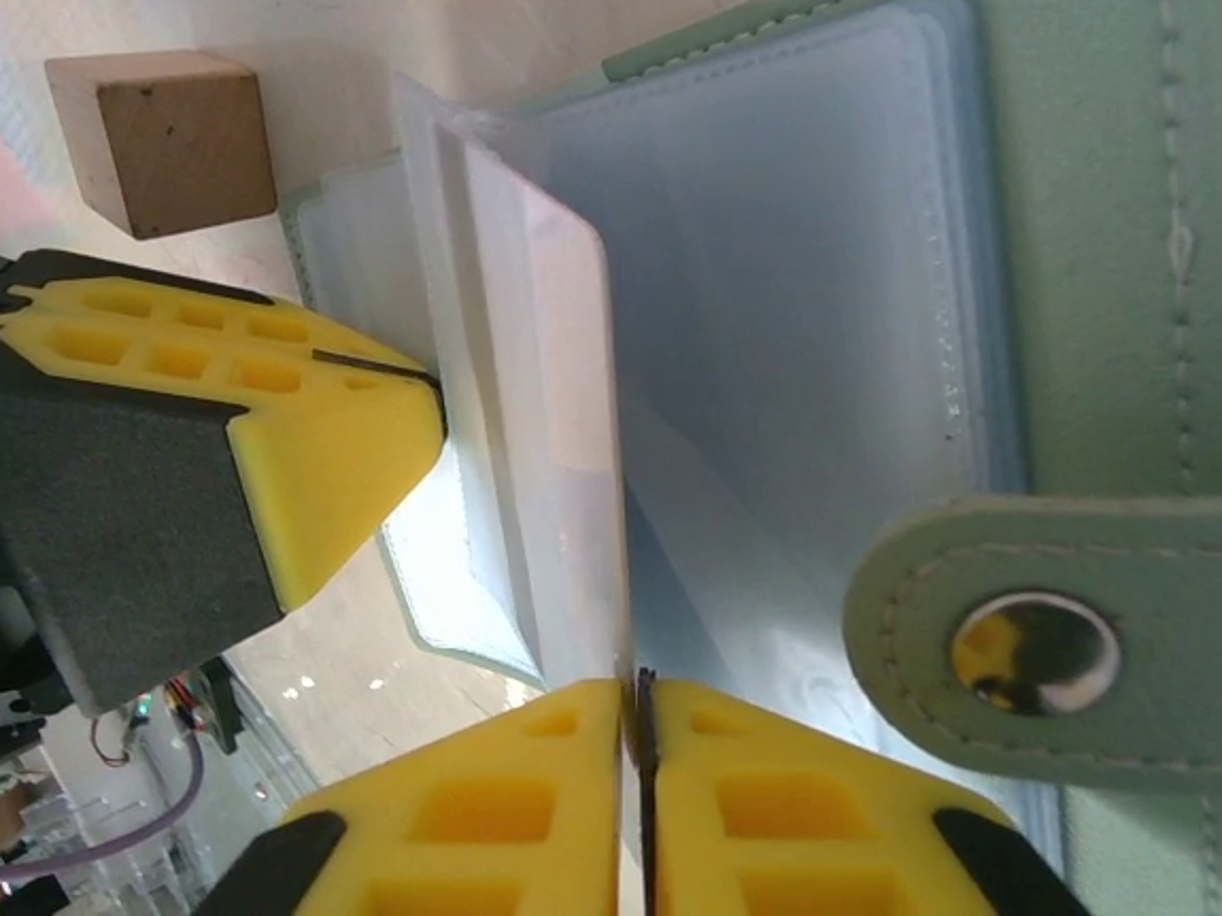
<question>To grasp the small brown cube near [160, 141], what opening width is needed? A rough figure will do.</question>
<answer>Just about 4 cm.</answer>
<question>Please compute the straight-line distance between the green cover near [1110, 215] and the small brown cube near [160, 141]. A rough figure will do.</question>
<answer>Around 16 cm.</answer>
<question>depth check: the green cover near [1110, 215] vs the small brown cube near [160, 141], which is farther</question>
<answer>The small brown cube.</answer>
